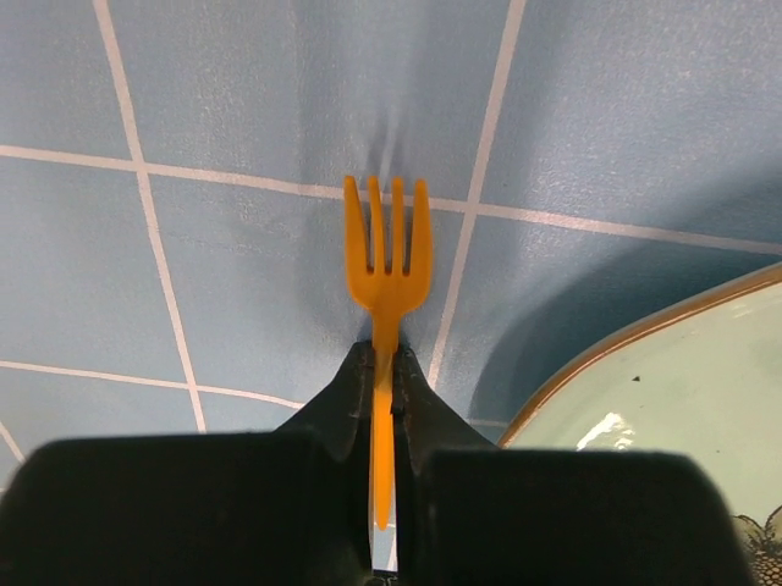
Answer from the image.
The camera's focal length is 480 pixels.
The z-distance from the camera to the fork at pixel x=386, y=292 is 12.9 centimeters.
